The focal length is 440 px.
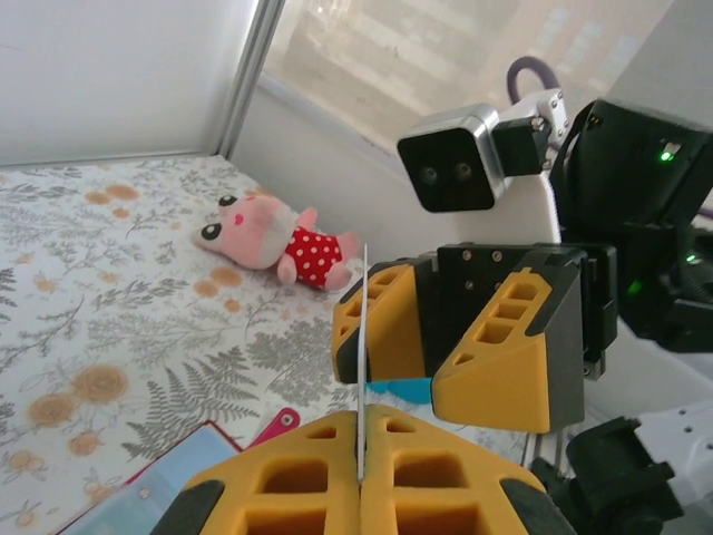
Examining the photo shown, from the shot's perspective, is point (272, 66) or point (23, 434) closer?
point (23, 434)

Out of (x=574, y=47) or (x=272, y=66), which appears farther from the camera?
(x=272, y=66)

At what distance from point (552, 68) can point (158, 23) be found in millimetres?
593

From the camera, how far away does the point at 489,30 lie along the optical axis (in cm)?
67.2

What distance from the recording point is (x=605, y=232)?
233 millimetres

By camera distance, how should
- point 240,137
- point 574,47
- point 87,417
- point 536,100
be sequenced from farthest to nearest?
point 240,137 → point 574,47 → point 87,417 → point 536,100

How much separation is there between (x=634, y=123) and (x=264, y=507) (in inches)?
9.39

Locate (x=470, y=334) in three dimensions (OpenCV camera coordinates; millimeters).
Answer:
(41, 23, 152)

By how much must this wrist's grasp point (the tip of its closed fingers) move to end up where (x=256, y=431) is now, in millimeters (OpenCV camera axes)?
(-89, 116, 309)

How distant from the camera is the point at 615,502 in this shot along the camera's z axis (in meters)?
0.365

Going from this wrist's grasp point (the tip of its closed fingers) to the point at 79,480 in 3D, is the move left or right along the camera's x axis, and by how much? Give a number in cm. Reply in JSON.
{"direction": "left", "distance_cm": 19.5}

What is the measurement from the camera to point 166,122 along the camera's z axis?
0.776m

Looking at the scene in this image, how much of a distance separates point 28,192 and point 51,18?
218 mm

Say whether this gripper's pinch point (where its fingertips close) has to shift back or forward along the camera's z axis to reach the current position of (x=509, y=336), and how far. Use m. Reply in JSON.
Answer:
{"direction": "forward", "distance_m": 0.051}

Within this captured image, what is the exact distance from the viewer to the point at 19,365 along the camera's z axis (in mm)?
354

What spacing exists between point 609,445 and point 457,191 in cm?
33.2

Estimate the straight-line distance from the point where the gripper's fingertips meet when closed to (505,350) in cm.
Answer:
6.6

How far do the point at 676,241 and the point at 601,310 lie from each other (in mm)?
96

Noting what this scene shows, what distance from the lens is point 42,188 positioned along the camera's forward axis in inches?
21.26

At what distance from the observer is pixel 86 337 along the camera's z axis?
0.402 meters

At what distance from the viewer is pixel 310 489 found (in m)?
0.072

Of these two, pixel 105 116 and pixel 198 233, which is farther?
pixel 105 116

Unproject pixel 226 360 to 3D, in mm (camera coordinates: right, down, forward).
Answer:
(-130, 96, 453)

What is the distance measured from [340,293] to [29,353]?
0.384 metres

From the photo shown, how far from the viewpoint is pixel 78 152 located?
2.211ft

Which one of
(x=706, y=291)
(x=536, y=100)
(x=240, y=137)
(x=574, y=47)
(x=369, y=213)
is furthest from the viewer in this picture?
(x=240, y=137)

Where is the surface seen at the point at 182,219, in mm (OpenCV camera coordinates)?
(-241, -69, 622)
